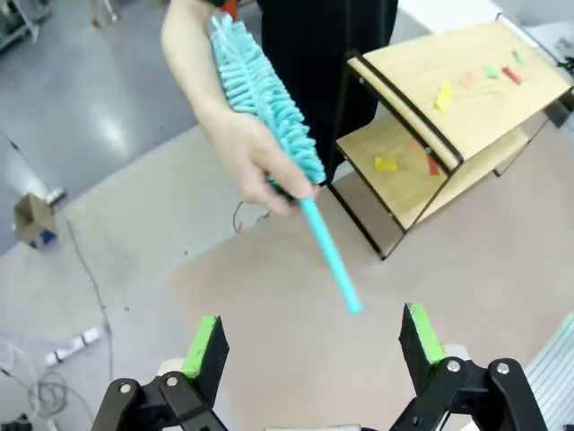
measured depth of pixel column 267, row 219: 27 inches
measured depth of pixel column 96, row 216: 67 inches
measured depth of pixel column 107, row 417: 3 inches
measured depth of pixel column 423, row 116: 13 inches
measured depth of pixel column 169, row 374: 4 inches
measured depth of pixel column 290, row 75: 28 inches
